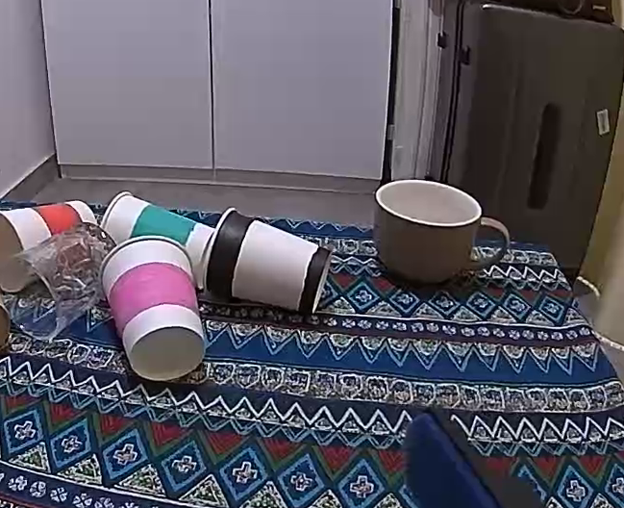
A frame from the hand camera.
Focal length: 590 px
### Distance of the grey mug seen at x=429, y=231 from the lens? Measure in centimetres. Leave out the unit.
50.4

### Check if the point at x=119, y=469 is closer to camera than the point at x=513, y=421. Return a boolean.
true

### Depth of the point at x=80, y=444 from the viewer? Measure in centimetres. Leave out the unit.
33.9

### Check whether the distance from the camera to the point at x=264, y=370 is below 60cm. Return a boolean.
true

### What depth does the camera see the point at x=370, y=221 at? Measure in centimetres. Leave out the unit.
160.2

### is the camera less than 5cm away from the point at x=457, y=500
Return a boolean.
false

